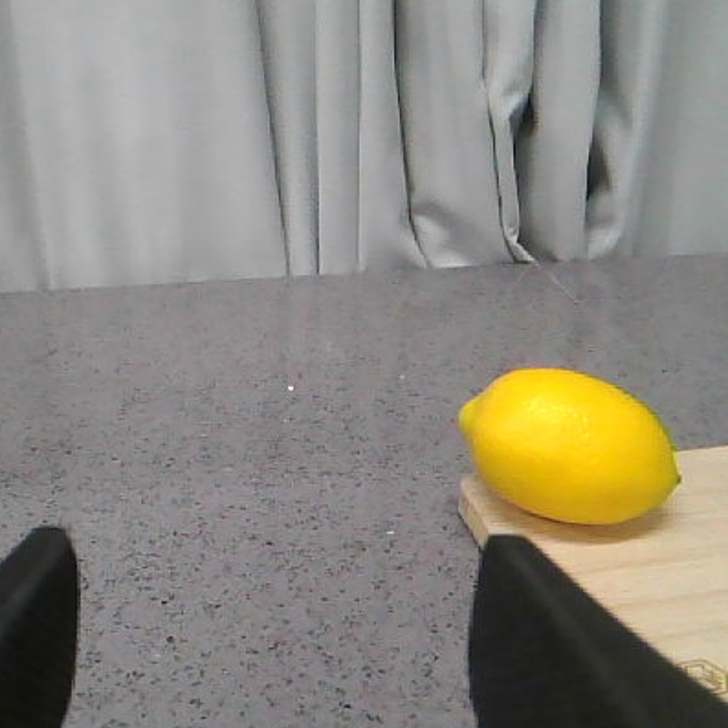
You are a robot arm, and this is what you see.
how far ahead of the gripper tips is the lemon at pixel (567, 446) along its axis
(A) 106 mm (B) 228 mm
B
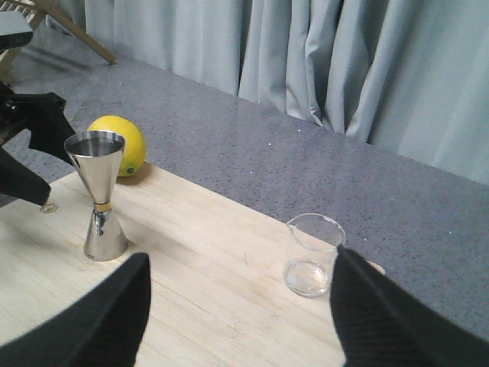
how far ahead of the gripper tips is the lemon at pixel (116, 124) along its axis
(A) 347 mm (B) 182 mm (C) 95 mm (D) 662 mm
A
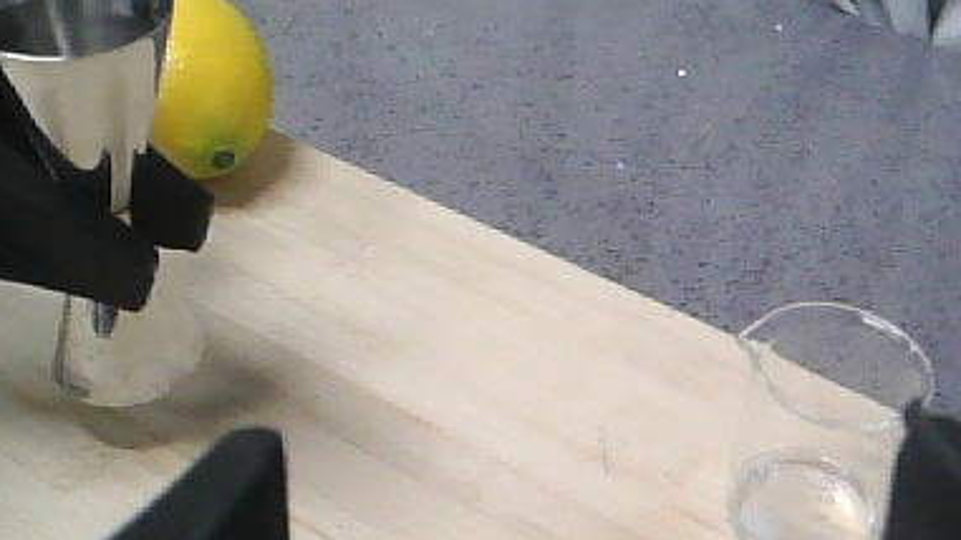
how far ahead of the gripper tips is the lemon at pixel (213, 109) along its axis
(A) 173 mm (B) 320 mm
B
